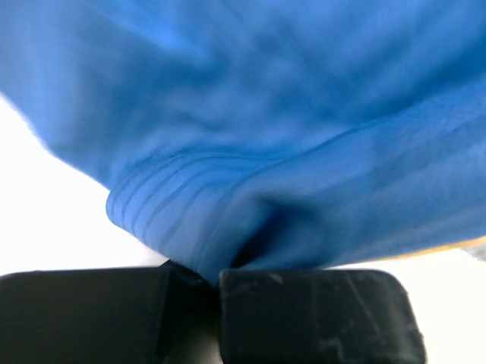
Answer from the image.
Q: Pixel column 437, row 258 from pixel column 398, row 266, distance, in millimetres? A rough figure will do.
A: about 40 mm
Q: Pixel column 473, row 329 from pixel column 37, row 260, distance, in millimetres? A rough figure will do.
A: about 303 mm
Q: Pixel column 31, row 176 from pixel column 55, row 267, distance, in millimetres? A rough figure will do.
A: about 49 mm
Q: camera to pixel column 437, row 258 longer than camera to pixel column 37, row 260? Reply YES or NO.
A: YES
